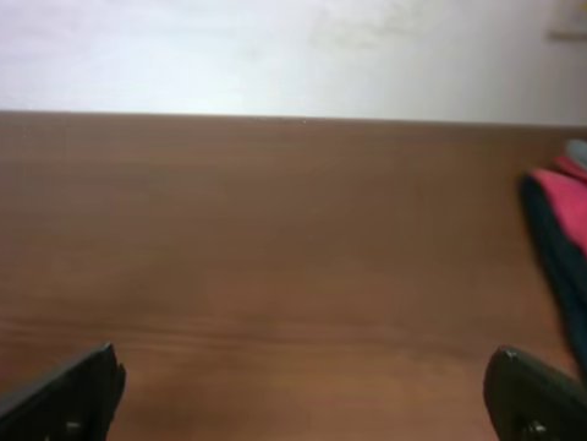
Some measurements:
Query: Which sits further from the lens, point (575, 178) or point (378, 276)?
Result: Point (575, 178) is farther.
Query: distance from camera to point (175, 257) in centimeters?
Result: Depth: 39.0 centimeters.
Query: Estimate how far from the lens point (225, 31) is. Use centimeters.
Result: Roughly 55.2 centimeters from the viewpoint.
